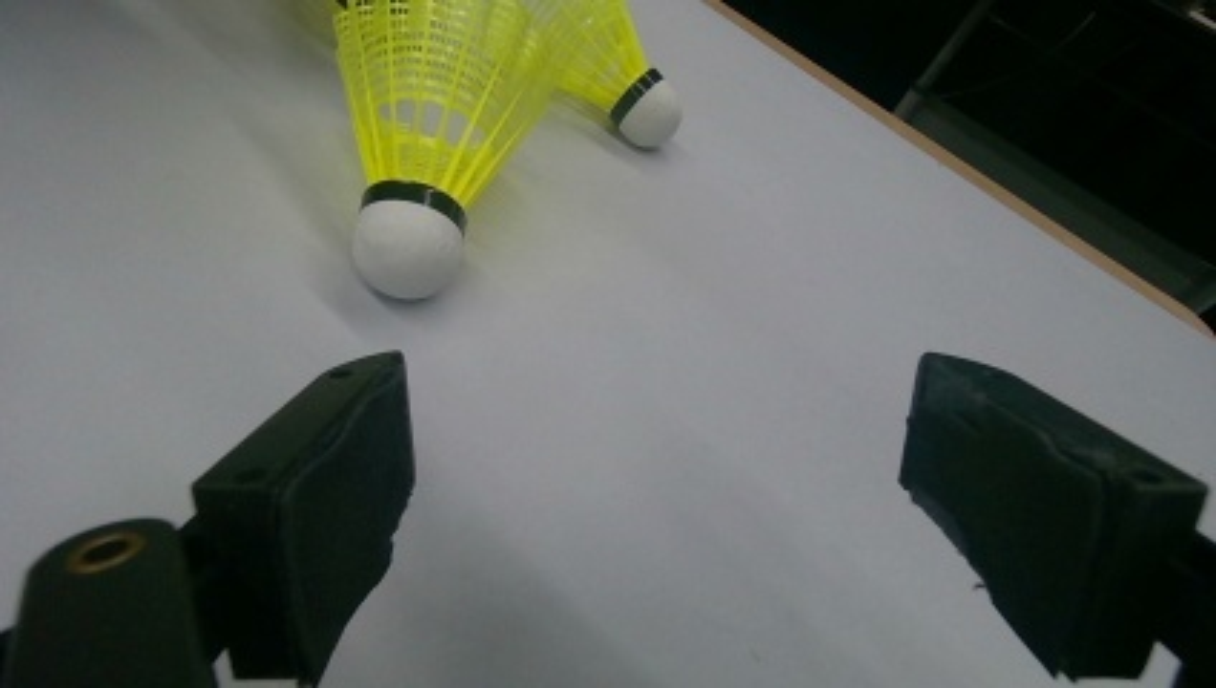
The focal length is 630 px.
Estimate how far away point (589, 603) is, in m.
0.129
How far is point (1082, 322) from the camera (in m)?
0.294
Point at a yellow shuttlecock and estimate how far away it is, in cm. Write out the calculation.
Position in the image: (609, 78)
Endpoints: (575, 94), (643, 57)
Span in pixels = √((643 - 575)² + (94 - 57)²) = 77 px
Physical span ≈ 3.0 cm
Distance = focal length · physical span / span in pixels = 630 · 3.0 / 77 = 24.5 cm
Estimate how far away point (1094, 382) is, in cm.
26.0
